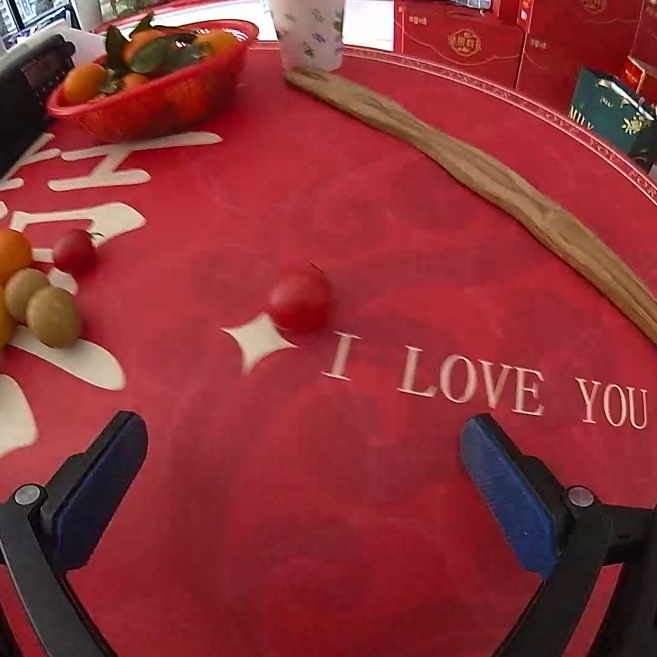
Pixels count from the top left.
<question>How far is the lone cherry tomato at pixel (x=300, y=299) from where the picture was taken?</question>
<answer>about 13.0 centimetres</answer>
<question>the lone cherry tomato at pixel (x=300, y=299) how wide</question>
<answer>about 2.4 centimetres</answer>
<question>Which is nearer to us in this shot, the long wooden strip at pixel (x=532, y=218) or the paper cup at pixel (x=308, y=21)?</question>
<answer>the long wooden strip</answer>
